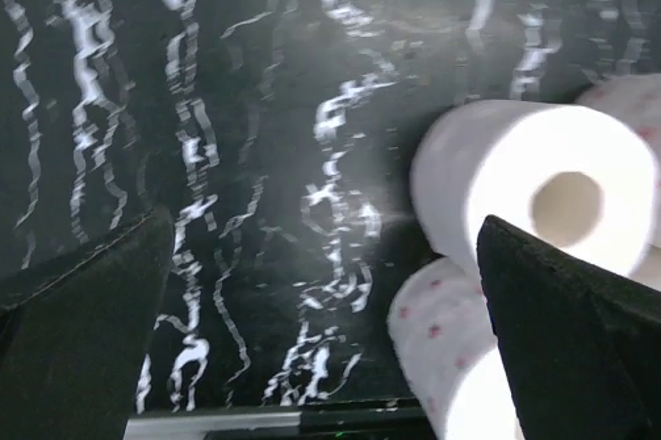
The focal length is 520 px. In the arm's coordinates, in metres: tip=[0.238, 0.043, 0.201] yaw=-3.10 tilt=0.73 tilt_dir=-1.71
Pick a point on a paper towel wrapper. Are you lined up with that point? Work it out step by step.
Paper towel wrapper: at (564, 172)
Spot straight below the gripper: (281, 142)
Offset right in the image ≈ 0.146 m
Offset up in the image ≈ -0.009 m
Image right, in the arm's axes = (cos(yaw), sin(yaw)) = (cos(-3.10), sin(-3.10)) = (-0.999, -0.042)
Image up, in the arm's axes = (-sin(yaw), cos(yaw)) = (0.042, -0.999)
Move = offset right × image right + offset up × image up = 0.146 × (-0.999, -0.042) + (-0.009) × (0.042, -0.999) = (-0.146, 0.003) m
Target = tip + move = (0.238, 0.043) + (-0.146, 0.003) = (0.092, 0.046) m
Length of the move = √((-0.146)² + 0.003²) = 0.146 m
Lined up (within 0.02 m)? 0.146 ≥ 0.02, so no
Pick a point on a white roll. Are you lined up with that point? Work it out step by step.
White roll: at (438, 321)
Spot straight below the gripper: (281, 142)
Offset right in the image ≈ 0.086 m
Offset up in the image ≈ -0.101 m
Image right, in the arm's axes = (cos(yaw), sin(yaw)) = (cos(-3.10), sin(-3.10)) = (-0.999, -0.042)
Image up, in the arm's axes = (-sin(yaw), cos(yaw)) = (0.042, -0.999)
Move = offset right × image right + offset up × image up = 0.086 × (-0.999, -0.042) + (-0.101) × (0.042, -0.999) = (-0.090, 0.097) m
Target = tip + move = (0.238, 0.043) + (-0.090, 0.097) = (0.148, 0.140) m
Length of the move = √((-0.090)² + 0.097²) = 0.132 m
Lined up (within 0.02 m)? 0.132 ≥ 0.02, so no
